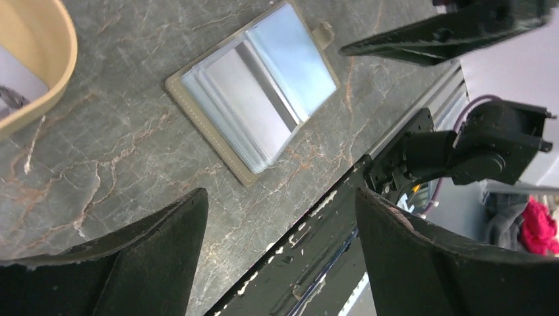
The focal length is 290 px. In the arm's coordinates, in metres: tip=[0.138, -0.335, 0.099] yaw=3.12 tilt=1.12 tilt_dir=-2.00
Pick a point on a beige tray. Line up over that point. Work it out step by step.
Beige tray: at (37, 33)
Going straight down, the gripper lands at: (205, 191)
Gap right in the picture ≈ -0.104 m
Gap up in the picture ≈ 0.088 m
Picture right, in the arm's axes = (cos(yaw), sin(yaw)) = (cos(3.12), sin(3.12)) = (-1.000, 0.022)
Picture up, in the arm's axes = (-sin(yaw), cos(yaw)) = (-0.022, -1.000)
Move = gap right × picture right + gap up × picture up = -0.104 × (-1.000, 0.022) + 0.088 × (-0.022, -1.000) = (0.102, -0.090) m
New position = tip + move = (0.138, -0.335) + (0.102, -0.090) = (0.240, -0.425) m
Length of the move = √(0.102² + (-0.090)²) = 0.136 m
Lined up already (within 0.02 m)? 0.136 ≥ 0.02, so no
